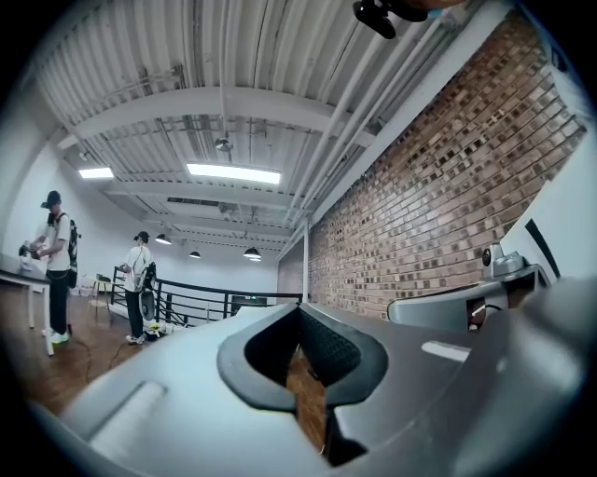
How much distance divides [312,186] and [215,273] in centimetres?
519.5

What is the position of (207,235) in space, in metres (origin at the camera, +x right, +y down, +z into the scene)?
(-3.494, -0.018, 4.898)

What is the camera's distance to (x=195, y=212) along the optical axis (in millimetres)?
3062

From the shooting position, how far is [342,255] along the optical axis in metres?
1.745

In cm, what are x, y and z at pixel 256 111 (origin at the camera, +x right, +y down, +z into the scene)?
(-39.1, -118.1, 105.2)

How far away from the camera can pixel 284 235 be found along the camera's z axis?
181.80 inches

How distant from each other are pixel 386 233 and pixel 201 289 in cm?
297.0

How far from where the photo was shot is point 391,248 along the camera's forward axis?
3.405ft

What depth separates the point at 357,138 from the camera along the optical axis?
50.23 inches

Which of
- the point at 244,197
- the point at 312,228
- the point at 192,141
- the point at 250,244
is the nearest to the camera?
the point at 192,141

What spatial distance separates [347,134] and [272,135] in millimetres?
988

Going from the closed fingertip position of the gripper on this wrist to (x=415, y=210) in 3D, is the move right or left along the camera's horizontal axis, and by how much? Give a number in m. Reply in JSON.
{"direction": "right", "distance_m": 0.837}

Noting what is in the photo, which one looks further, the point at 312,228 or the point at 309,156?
the point at 312,228

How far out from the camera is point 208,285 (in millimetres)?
4935

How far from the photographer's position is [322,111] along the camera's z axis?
3.659 ft

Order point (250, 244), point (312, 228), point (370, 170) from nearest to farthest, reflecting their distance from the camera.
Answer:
point (370, 170) → point (312, 228) → point (250, 244)

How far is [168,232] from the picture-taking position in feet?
14.773

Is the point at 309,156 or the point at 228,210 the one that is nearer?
the point at 309,156

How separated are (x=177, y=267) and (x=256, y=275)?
3.409 meters

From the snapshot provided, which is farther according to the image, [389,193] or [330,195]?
[330,195]

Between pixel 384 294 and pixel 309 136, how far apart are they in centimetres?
200.2

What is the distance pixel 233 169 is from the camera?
1.458 meters

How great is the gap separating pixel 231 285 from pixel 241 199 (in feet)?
13.104

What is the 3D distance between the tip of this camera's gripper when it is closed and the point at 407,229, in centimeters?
113.5

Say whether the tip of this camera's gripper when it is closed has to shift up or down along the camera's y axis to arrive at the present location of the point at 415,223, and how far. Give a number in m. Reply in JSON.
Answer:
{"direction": "up", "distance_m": 0.143}

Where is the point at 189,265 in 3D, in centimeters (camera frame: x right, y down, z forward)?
(-447.8, 125.6, 493.4)

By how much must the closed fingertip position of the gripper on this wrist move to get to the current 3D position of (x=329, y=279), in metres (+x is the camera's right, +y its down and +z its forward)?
(0.452, 0.599, 1.884)
